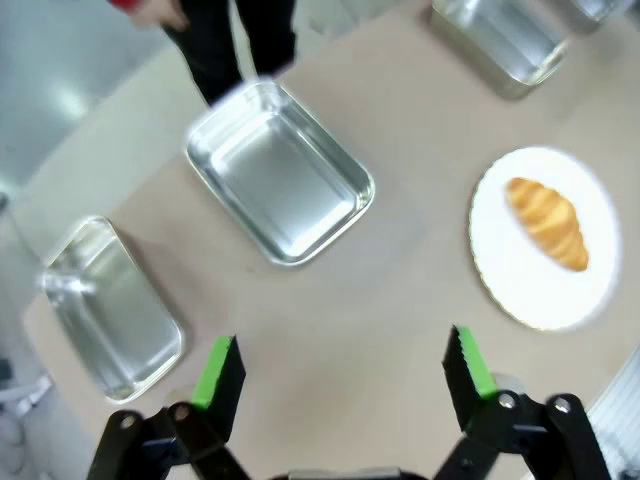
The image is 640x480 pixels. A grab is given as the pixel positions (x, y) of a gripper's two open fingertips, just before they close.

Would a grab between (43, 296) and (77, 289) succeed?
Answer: Yes

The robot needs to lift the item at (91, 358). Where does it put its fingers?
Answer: [[126, 366], [162, 407]]

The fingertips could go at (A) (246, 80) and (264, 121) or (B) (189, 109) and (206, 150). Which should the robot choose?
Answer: A

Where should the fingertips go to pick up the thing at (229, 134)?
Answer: [[291, 144], [323, 107]]

